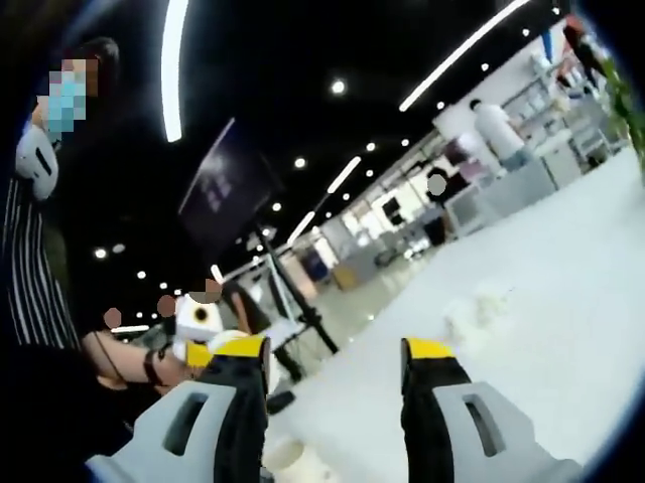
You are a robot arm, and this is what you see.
> Need depth of the spot at pixel (321, 283) from the camera.
555.3 centimeters.
> Estimate depth: the spot at pixel (335, 380).
47.7 centimeters.
> How far from the spot at pixel (266, 177) is the spot at pixel (335, 380)?
59.4 centimeters.
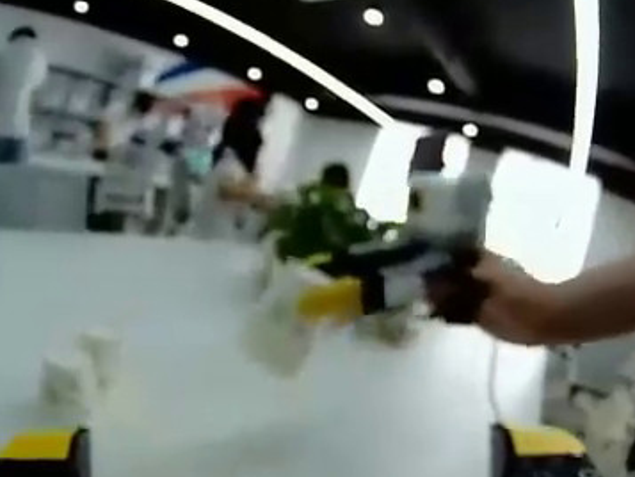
> Need depth of the green plant at (322, 216) from the camera.
80.4 centimeters.
> Estimate depth: the spot at pixel (169, 41).
471.4 centimeters.
> How far from the green plant at (322, 216) is the spot at pixel (440, 214)?
49.7 centimeters.
